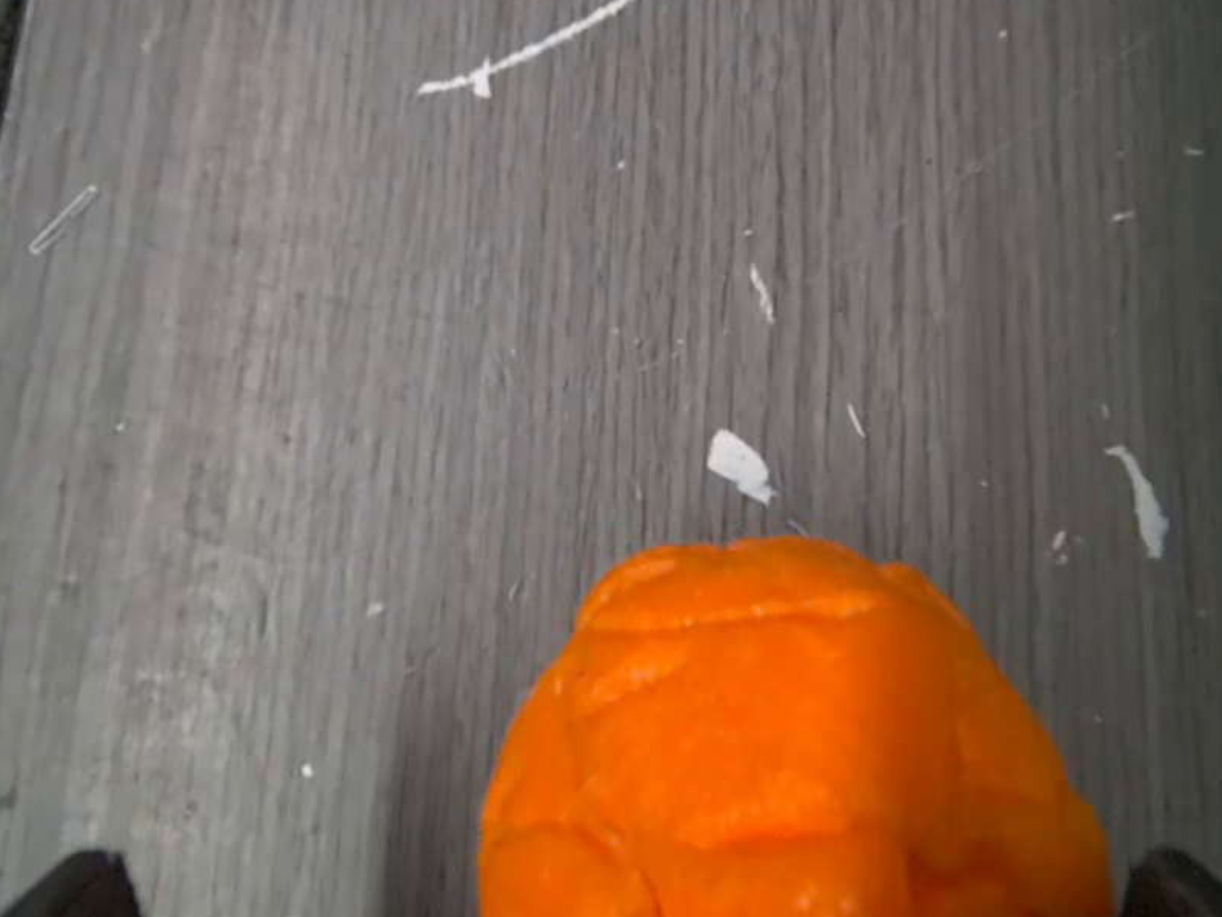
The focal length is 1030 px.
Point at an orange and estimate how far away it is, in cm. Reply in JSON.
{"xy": [796, 854], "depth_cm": 8.5}
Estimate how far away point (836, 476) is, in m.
0.153
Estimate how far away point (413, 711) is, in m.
0.144
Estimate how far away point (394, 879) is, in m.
0.140
